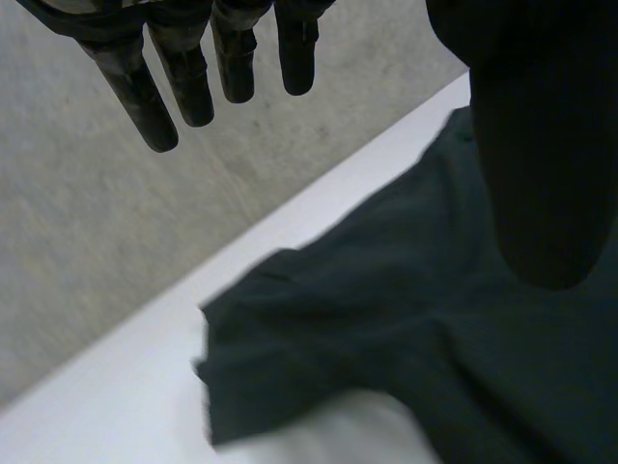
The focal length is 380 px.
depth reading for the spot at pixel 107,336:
604 mm
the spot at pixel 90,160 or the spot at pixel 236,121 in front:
The spot at pixel 90,160
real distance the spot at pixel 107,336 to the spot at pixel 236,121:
416 mm
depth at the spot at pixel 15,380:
564 mm
